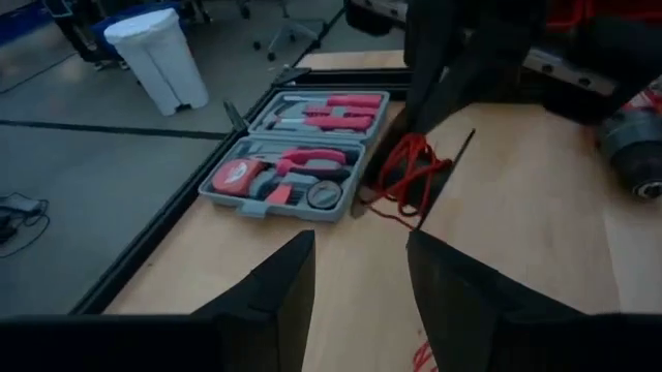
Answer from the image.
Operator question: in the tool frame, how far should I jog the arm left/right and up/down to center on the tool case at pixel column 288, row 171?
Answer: 0.070 meters left / 0.073 meters down
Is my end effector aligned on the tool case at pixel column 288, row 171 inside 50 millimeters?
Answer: nope
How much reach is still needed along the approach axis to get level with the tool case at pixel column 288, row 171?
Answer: around 0.324 meters
